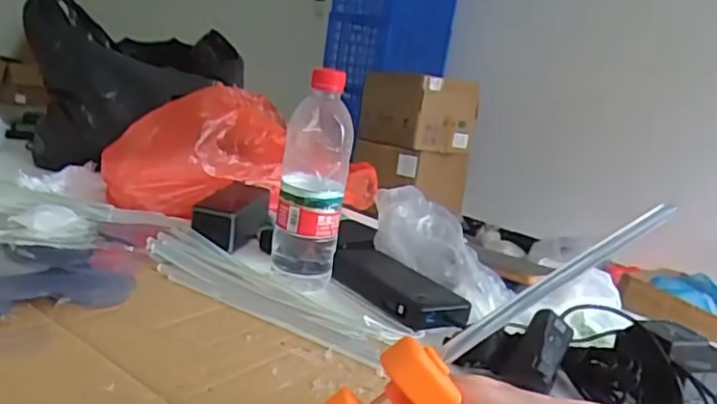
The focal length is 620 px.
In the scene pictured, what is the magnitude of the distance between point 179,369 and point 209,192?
1.325 ft

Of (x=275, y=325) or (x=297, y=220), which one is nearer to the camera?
(x=275, y=325)

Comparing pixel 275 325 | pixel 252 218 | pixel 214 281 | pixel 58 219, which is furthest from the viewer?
pixel 252 218

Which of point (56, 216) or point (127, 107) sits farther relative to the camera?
point (127, 107)

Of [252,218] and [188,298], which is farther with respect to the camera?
[252,218]

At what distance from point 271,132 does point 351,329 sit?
40.1 cm

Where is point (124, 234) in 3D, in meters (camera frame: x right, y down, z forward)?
(-0.253, 0.035, 0.657)

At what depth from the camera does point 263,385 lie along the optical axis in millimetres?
430

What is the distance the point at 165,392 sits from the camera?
15.96 inches

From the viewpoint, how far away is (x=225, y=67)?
1.059 metres

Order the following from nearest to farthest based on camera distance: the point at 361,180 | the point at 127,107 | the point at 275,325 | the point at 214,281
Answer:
the point at 275,325, the point at 214,281, the point at 127,107, the point at 361,180

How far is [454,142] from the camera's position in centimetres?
291.5

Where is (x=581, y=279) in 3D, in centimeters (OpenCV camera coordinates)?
(23.6, 8.2, 67.2)

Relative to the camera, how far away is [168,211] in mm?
779

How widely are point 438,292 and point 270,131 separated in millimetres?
362

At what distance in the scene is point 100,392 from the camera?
390 mm

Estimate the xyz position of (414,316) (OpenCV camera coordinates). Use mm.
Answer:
(50, 103, 561)

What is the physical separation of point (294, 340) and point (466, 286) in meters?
0.203

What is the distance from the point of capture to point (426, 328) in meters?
0.569

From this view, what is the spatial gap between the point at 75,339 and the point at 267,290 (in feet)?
0.591

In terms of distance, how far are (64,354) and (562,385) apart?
380 millimetres

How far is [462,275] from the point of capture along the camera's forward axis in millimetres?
626

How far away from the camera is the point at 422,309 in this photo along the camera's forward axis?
1.838 ft
